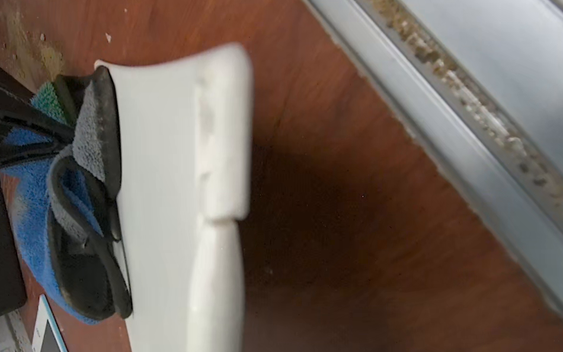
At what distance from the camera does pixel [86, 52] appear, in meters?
roughly 0.27 meters

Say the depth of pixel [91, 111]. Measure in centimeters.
roughly 19 centimeters

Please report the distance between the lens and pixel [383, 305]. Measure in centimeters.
roughly 15 centimeters

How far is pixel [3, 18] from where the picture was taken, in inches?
roughly 15 inches

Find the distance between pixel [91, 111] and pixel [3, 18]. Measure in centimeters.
roughly 30 centimeters

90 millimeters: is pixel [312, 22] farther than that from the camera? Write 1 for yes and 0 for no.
1

